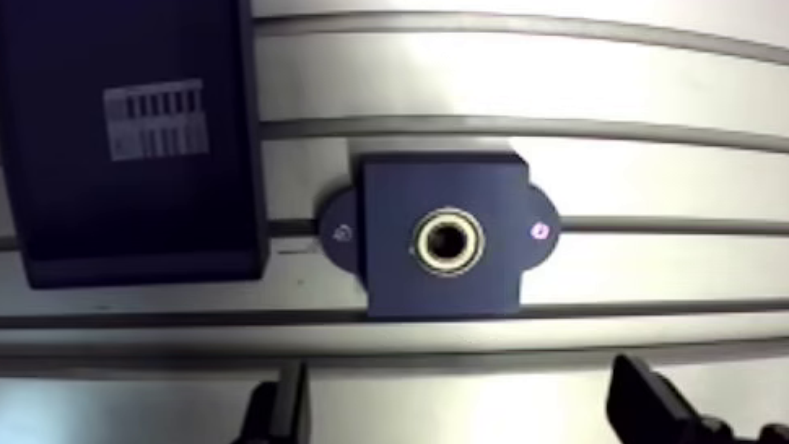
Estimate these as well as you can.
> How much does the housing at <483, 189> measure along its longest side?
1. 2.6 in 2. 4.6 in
2
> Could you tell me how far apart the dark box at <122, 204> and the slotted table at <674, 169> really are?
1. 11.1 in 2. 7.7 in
1
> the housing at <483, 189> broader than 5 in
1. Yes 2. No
2
